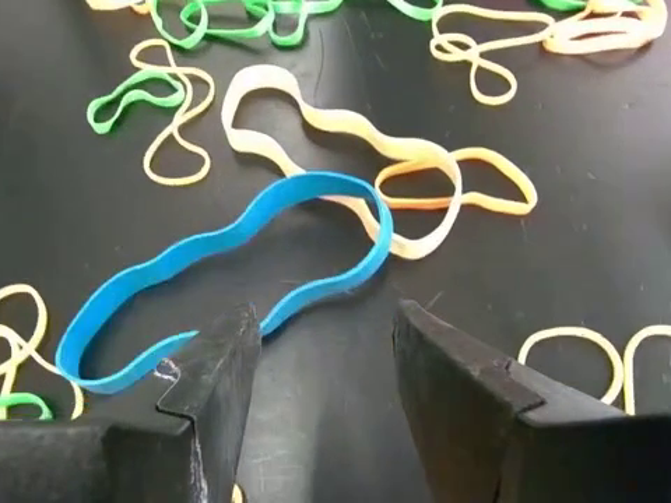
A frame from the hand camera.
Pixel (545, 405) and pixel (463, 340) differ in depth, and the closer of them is pixel (545, 405).
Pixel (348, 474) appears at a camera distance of 0.165 m.
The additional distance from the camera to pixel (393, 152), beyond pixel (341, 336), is 0.036 m.
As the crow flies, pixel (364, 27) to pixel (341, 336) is 0.208 m.
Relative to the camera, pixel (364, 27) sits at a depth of 0.295 m.
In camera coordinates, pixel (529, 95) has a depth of 0.256 m.
